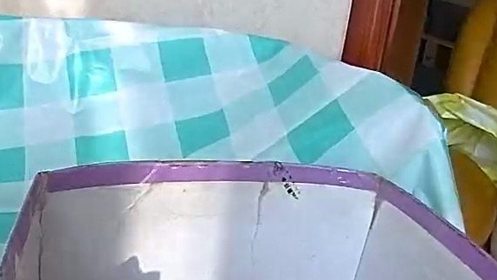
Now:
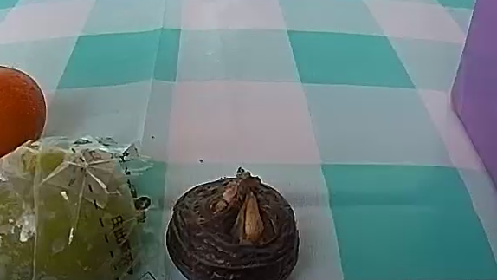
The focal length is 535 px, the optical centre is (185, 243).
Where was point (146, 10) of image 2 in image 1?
out of view
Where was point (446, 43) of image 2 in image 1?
out of view
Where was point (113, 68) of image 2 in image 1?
out of view
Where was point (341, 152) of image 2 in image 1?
out of view
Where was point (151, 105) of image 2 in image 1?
out of view
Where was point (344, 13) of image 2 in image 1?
out of view
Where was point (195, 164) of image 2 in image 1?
out of view
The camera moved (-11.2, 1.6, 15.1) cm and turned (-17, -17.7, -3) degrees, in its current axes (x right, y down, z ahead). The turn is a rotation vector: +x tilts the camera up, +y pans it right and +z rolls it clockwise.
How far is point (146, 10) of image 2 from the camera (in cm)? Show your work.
In image 1: out of view, so can't triangulate
Depth by eye ~ 29.3 cm
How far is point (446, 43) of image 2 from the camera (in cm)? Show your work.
In image 1: out of view, so can't triangulate
Depth by eye ~ 26.2 cm
